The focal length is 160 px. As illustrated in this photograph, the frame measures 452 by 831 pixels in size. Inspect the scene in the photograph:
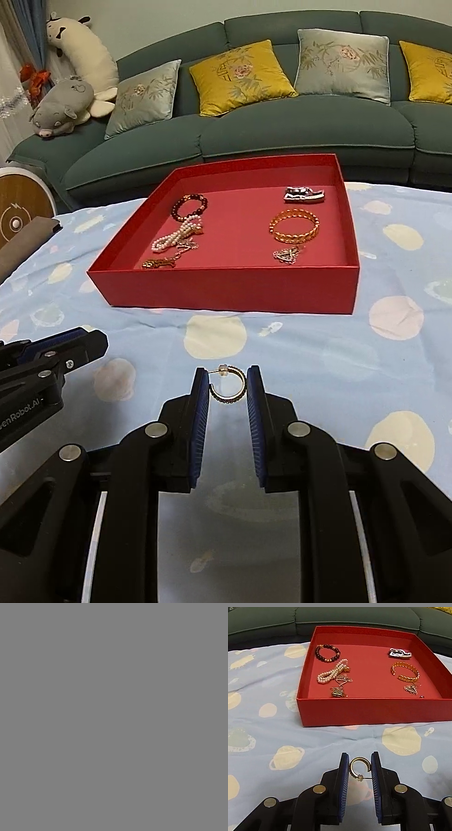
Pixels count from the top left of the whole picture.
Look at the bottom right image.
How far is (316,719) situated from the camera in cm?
19.6

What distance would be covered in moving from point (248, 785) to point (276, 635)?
0.866 meters

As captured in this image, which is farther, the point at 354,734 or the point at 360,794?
the point at 354,734

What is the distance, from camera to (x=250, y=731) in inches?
7.90

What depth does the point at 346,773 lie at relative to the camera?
0.332ft

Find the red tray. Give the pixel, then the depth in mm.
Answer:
[381,709], 187 mm

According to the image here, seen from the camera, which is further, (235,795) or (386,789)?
(235,795)

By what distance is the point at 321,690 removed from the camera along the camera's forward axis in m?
0.249

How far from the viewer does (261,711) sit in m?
0.224

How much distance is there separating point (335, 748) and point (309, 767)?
0.038 meters

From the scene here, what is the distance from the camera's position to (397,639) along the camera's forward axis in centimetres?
34.2

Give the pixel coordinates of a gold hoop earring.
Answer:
(359,768)

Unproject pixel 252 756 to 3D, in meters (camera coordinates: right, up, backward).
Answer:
(-0.110, -0.045, -0.178)

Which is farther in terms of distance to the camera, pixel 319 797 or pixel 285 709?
pixel 285 709

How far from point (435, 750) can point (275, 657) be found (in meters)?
0.343

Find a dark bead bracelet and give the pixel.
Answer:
(327,652)

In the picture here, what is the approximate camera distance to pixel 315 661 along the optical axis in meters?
0.303

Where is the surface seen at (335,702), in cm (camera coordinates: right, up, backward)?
(-0.5, 1.7, -17.4)

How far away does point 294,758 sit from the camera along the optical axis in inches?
7.09

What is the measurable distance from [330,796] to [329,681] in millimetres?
210
